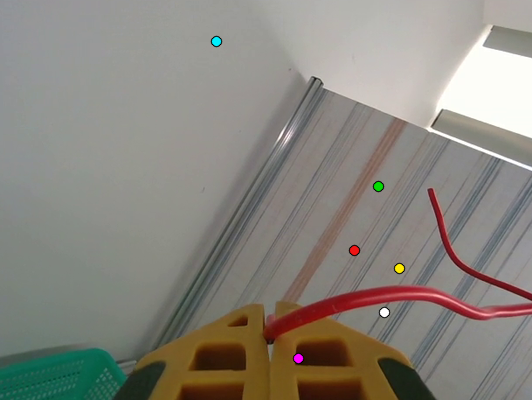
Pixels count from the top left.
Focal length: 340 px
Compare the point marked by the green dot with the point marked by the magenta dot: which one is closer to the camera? The point marked by the magenta dot.
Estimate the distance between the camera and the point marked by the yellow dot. 0.756 metres.
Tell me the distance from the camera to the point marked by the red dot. 0.811 metres.
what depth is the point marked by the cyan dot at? 0.717 metres.
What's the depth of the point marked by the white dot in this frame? 0.752 metres.
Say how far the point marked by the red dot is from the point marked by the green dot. 0.161 metres.
